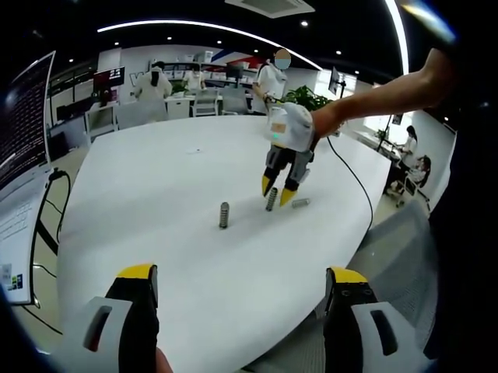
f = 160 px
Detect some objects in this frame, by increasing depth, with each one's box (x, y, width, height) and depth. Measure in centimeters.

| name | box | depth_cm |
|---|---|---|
| white desk | [57, 116, 332, 257] | 23.3 |
| green potted plant | [284, 85, 47, 27] | 75.9 |
| gray mesh chair | [221, 87, 28, 28] | 216.2 |
| gray mesh chair | [193, 89, 25, 28] | 273.5 |
| green potted plant | [172, 82, 16, 14] | 283.0 |
| black computer monitor | [226, 64, 18, 16] | 333.1 |

